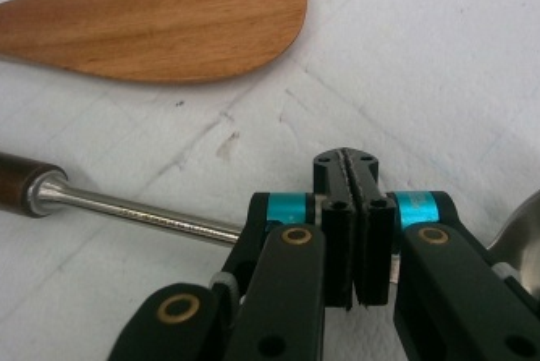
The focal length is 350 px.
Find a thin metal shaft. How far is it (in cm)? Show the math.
Location: (52, 193)
Edge pixels: (31, 189), (237, 226)
Span in pixels = √((237 − 31)² + (226 − 189)²) = 209 px
Physical span ≈ 6.4 cm
Depth = focal length × physical span ÷ span in pixels = 350 × 6.4 ÷ 209 = 10.7 cm
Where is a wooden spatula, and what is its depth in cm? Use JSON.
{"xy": [147, 26], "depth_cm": 12.8}
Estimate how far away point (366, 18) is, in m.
0.13
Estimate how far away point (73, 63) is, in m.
0.12
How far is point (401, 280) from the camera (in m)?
0.07
